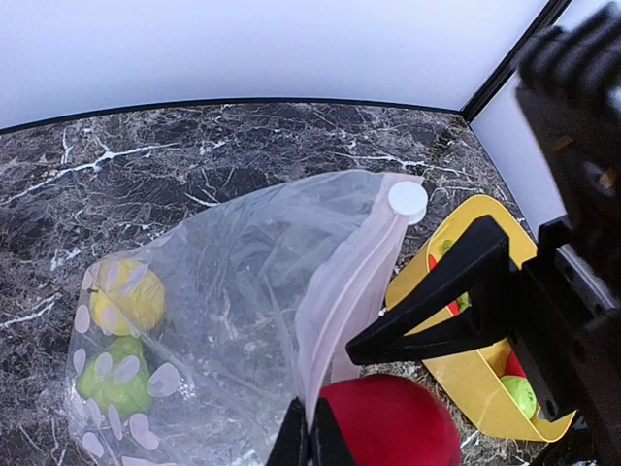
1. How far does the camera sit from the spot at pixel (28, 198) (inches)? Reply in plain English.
Close to 13.2 inches.
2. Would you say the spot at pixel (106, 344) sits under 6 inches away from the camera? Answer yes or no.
no
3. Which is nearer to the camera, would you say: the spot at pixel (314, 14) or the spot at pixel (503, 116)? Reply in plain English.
The spot at pixel (314, 14).
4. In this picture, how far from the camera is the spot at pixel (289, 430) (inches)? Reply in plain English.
It's roughly 2.8 inches from the lens.
